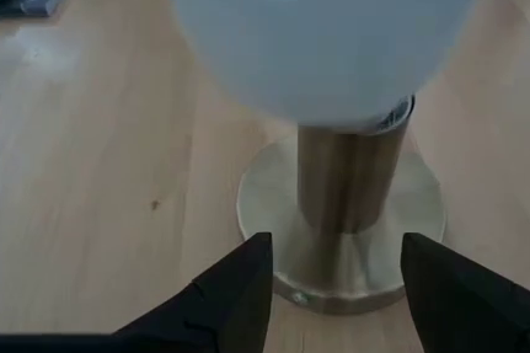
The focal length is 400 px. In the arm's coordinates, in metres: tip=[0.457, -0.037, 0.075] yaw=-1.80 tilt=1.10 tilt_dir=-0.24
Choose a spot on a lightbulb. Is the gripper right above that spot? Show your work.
Lightbulb: at (321, 31)
Where the gripper would land: (326, 346)
Offset right in the image ≈ -0.006 m
Offset up in the image ≈ 0.012 m
Image right, in the arm's axes = (cos(yaw), sin(yaw)) = (cos(-1.80), sin(-1.80)) = (-0.227, -0.974)
Image up, in the arm's axes = (-sin(yaw), cos(yaw)) = (0.974, -0.227)
Move = offset right × image right + offset up × image up = -0.006 × (-0.227, -0.974) + 0.012 × (0.974, -0.227) = (0.013, 0.003) m
Target = tip + move = (0.457, -0.037) + (0.013, 0.003) = (0.470, -0.034) m
Distance to move = √(0.013² + 0.003²) = 0.013 m
Lined up (within 0.02 m)? 0.013 < 0.02, so yes
